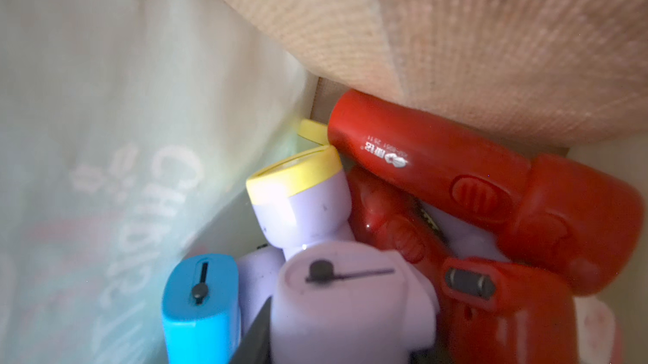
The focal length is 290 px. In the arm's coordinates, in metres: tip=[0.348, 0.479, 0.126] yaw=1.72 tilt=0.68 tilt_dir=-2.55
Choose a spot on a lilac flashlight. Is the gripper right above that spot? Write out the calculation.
Lilac flashlight: at (341, 305)
Where the gripper would land: (341, 312)
Gap right in the picture ≈ 0.009 m
Gap up in the picture ≈ 0.013 m
Picture right, in the arm's axes = (cos(yaw), sin(yaw)) = (cos(1.72), sin(1.72)) = (-0.149, 0.989)
Picture up, in the arm's axes = (-sin(yaw), cos(yaw)) = (-0.989, -0.149)
Move = gap right × picture right + gap up × picture up = 0.009 × (-0.149, 0.989) + 0.013 × (-0.989, -0.149) = (-0.014, 0.007) m
New position = tip + move = (0.348, 0.479) + (-0.014, 0.007) = (0.334, 0.486) m
Distance to move = √((-0.014)² + 0.007²) = 0.016 m
Lined up (within 0.02 m)? 0.016 < 0.02, so yes
